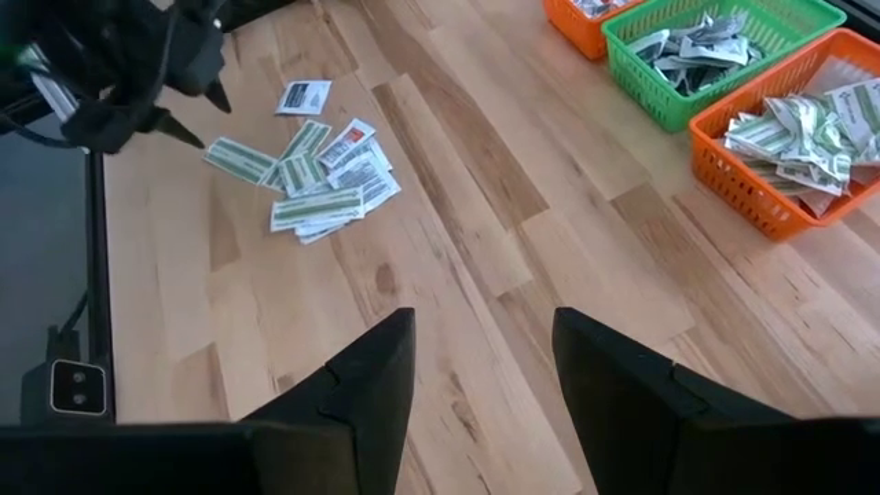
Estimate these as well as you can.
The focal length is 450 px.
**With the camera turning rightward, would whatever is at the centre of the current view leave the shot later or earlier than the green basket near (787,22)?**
earlier

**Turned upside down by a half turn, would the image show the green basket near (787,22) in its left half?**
yes

